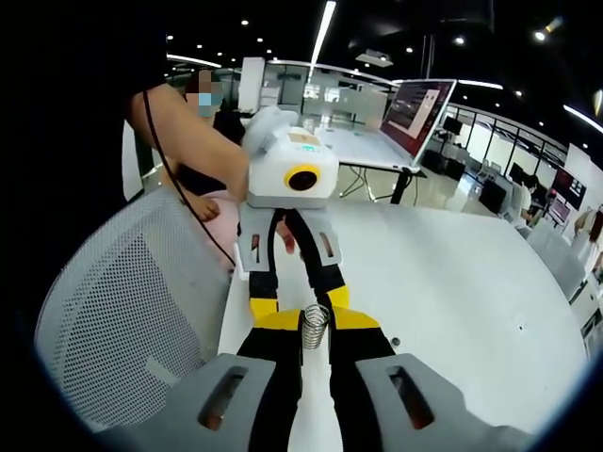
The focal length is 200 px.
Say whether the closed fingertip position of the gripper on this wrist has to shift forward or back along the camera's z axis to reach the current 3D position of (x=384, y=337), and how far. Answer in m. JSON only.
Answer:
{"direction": "back", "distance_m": 0.053}

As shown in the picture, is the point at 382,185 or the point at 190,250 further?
the point at 382,185

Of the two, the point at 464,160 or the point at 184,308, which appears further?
the point at 464,160

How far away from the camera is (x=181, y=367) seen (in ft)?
0.47

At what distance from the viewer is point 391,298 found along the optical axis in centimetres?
29.4

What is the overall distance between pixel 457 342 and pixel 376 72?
6113 mm

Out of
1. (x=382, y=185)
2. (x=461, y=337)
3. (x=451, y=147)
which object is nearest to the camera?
(x=461, y=337)

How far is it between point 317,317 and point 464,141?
6.26m

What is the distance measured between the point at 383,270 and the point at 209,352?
1.037ft

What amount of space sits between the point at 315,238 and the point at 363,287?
0.18 m

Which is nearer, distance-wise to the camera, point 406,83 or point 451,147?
point 406,83

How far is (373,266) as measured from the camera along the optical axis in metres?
0.35

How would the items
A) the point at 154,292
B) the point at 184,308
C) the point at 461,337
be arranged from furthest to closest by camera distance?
the point at 461,337
the point at 184,308
the point at 154,292

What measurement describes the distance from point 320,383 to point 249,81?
603.1 cm

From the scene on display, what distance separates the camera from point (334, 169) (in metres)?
0.15

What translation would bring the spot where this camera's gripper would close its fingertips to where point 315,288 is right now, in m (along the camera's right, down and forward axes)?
(0.000, -0.004, 0.045)

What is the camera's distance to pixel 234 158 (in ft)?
0.68

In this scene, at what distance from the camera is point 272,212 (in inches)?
7.04

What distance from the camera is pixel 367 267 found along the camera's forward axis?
0.35 metres

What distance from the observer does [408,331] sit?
0.24 meters

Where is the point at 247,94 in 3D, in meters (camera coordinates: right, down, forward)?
(-1.721, -3.521, 4.476)

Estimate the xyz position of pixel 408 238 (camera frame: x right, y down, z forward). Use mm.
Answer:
(236, 38, 439)

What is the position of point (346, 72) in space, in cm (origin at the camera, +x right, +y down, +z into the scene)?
(96.5, -401.0, 418.5)

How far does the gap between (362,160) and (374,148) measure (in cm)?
11.6

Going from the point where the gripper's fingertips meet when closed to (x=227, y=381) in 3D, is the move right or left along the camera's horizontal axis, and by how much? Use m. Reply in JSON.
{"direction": "left", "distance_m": 0.031}

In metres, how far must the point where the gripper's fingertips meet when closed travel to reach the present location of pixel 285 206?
0.10

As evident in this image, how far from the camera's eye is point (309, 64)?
416.6 cm
